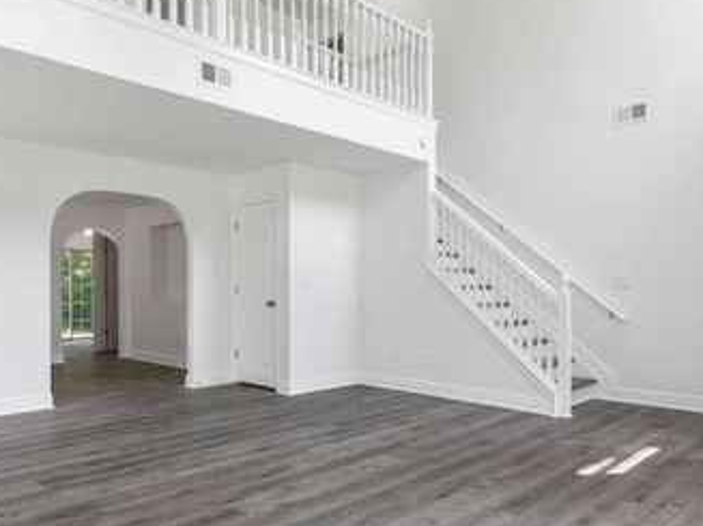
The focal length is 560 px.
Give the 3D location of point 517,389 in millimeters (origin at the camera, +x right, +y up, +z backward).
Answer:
(1507, -1175, -5183)

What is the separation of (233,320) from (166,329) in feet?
6.89

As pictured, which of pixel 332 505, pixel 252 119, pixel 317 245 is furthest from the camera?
pixel 317 245

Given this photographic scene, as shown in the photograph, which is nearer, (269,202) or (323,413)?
(323,413)

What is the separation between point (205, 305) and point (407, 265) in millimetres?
2364

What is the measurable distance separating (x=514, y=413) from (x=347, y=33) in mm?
3948

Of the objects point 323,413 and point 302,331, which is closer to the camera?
point 323,413

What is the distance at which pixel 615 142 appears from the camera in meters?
5.79

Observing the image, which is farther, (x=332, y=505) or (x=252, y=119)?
(x=252, y=119)

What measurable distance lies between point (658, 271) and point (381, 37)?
141 inches

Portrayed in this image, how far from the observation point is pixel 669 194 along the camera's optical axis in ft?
17.9

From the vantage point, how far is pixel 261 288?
20.8 feet

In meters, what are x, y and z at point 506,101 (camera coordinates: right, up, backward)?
(1.77, 1.84, -6.66)

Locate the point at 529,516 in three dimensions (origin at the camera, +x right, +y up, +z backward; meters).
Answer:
(0.88, -1.26, -2.78)

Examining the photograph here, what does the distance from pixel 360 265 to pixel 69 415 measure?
3446mm

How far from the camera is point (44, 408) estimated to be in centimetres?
497

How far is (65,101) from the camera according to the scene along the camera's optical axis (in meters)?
3.99

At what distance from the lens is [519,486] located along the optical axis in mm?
3201

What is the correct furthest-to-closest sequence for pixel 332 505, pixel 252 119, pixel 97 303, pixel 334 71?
1. pixel 97 303
2. pixel 334 71
3. pixel 252 119
4. pixel 332 505

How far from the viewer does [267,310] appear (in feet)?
20.6

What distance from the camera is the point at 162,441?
403cm

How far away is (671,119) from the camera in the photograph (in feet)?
17.9

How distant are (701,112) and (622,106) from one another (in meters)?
0.71
